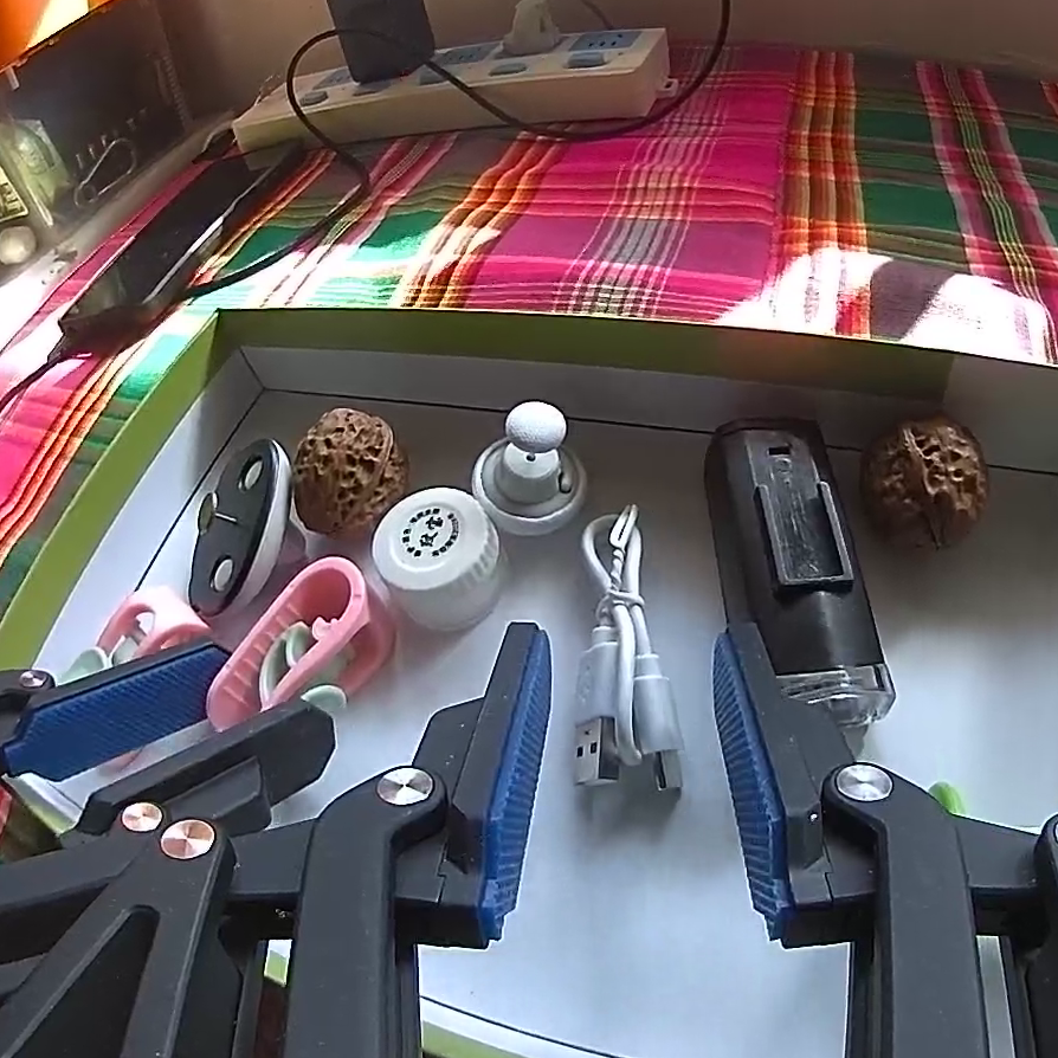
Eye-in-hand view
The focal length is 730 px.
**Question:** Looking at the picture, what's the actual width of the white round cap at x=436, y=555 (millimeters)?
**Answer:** About 26 millimeters across.

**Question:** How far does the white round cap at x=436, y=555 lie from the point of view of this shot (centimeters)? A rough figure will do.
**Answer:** The white round cap at x=436, y=555 sits about 15 centimeters away.

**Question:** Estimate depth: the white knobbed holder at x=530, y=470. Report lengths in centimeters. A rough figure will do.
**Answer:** Maybe 16 centimeters.

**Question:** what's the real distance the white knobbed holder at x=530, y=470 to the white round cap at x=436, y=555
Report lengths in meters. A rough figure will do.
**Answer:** Somewhere around 0.03 meters.

